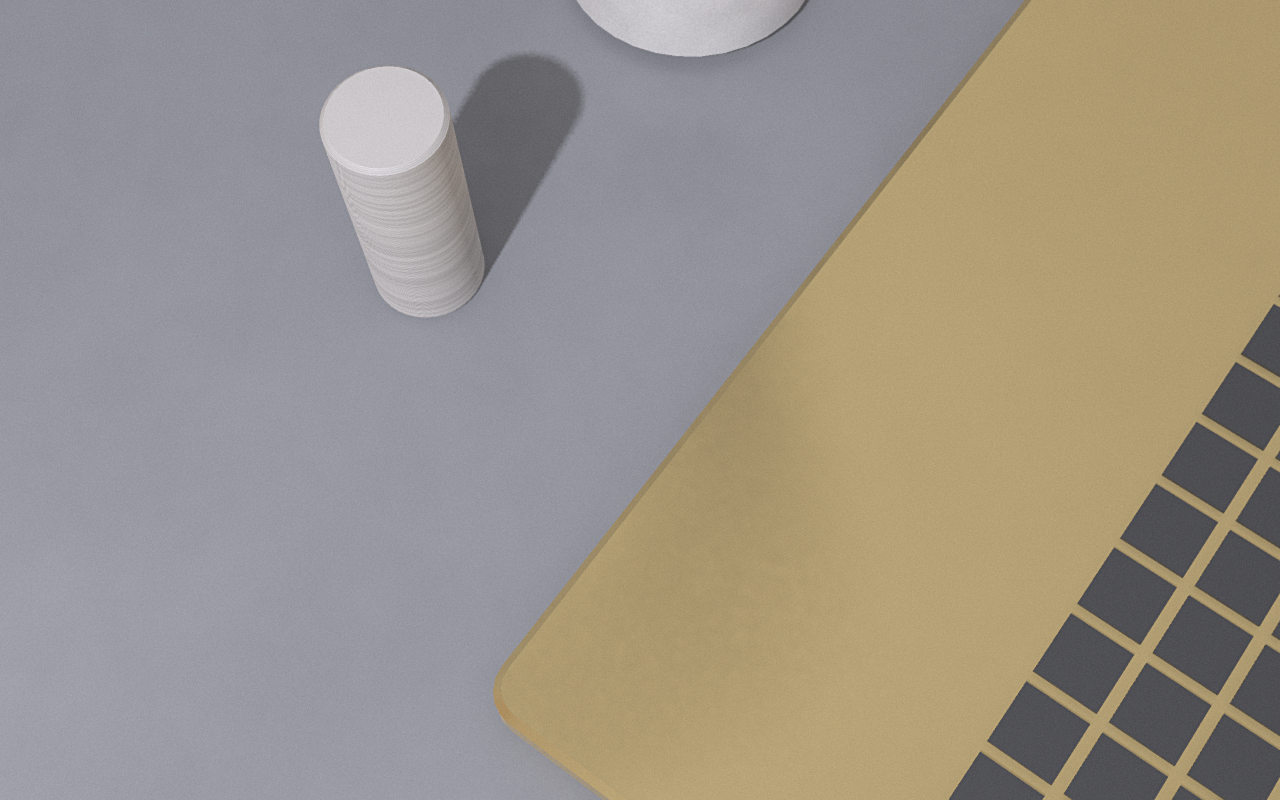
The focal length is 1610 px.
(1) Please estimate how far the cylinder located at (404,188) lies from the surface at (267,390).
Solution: 7.8 cm
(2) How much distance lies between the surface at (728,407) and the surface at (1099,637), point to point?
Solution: 9.8 cm
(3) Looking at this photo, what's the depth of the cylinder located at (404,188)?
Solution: 34.9 cm
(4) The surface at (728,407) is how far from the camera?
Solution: 38.1 cm
